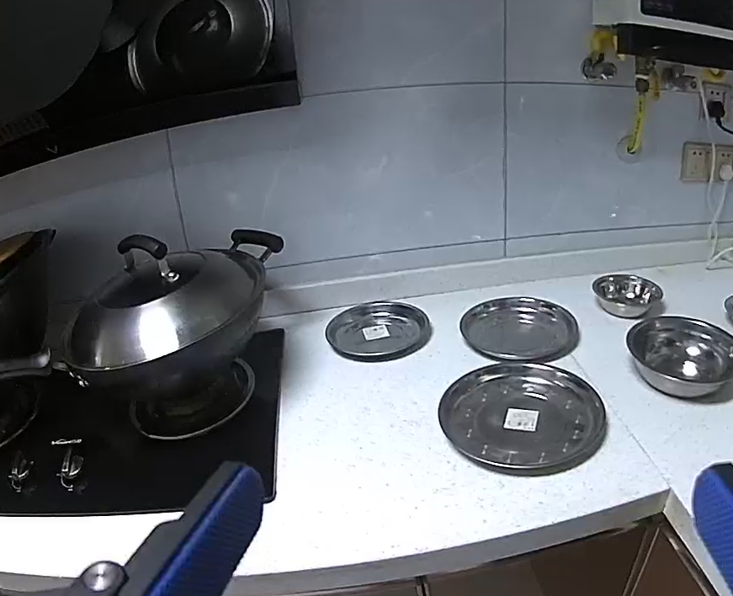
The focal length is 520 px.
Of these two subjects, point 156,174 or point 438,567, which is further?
point 156,174

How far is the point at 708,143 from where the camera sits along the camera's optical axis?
0.85 m

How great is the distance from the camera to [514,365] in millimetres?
683

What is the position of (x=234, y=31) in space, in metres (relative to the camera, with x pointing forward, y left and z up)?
(0.673, 0.212, 0.384)

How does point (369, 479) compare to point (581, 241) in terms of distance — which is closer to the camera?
point (369, 479)

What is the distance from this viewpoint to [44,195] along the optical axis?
0.81 meters

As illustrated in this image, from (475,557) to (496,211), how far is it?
2.007ft

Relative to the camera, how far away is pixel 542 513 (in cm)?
47.1

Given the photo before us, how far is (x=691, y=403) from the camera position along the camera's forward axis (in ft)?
1.88

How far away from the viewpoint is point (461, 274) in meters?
0.94

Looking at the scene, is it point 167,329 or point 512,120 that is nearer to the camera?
point 167,329

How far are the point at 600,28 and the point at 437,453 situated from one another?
0.73 metres

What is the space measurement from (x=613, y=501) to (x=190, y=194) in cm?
78.0

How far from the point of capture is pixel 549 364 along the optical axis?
66.7cm

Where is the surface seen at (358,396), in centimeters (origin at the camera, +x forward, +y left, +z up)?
(69.9, 1.4, -13.4)

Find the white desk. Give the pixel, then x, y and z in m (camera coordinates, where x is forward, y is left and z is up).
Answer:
(362, 471), at (0.569, 0.010, -0.197)

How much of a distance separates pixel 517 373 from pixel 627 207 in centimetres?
47.8

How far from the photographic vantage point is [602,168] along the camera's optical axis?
871mm
